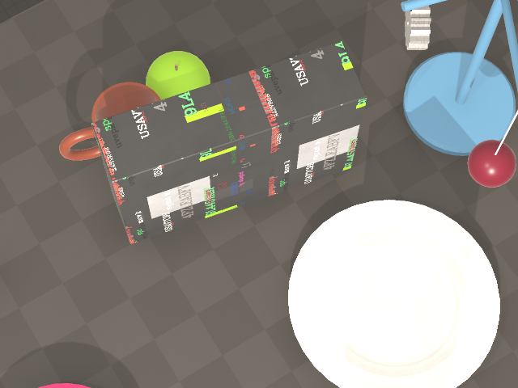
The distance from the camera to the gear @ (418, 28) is 912 mm.
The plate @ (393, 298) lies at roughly 1065 mm from the camera.
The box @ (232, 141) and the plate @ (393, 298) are 232 mm apart.
